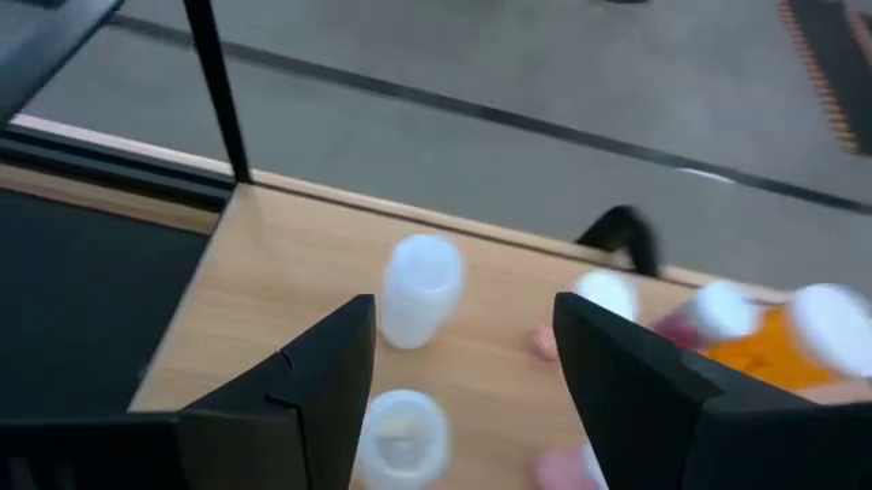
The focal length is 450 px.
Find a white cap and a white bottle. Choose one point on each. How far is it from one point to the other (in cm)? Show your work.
White cap: pixel (827, 306), depth ≈ 20.6 cm
White bottle: pixel (425, 266), depth ≈ 18.1 cm
Gap across the image ≈ 18.9 cm
Depth gap = 20.6 − 18.1 = 2.5 cm
Total distance = √(gap across the image² + depth gap²) = √(18.9² + 2.5²) = 19.1 cm
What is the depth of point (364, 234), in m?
0.253
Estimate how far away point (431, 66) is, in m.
1.705
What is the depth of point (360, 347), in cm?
9.0
